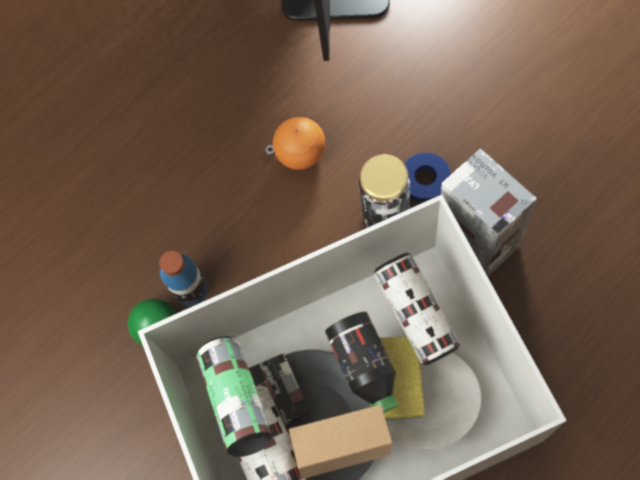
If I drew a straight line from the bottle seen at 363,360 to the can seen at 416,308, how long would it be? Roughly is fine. About 91 millimetres
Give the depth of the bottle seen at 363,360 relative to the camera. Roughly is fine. About 1039 millimetres
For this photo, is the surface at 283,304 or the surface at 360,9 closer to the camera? The surface at 283,304
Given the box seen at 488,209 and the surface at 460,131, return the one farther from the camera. The surface at 460,131
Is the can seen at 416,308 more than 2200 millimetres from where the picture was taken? No
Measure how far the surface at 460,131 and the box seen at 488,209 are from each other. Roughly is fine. About 258 millimetres
